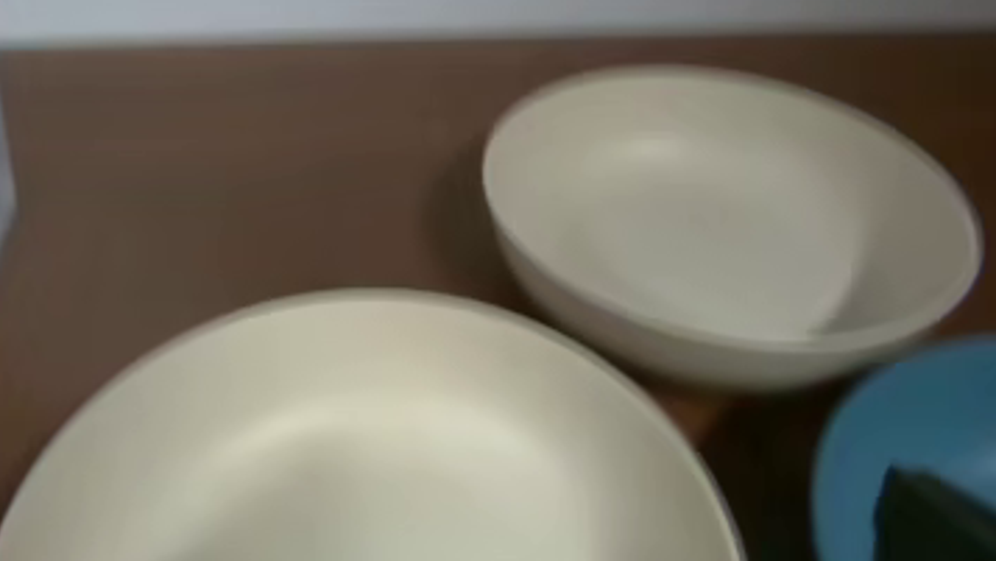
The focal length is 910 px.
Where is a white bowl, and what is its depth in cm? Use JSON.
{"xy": [369, 503], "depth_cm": 30.7}
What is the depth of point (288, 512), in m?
0.305
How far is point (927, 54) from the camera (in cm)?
59.9
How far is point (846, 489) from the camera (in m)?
0.270
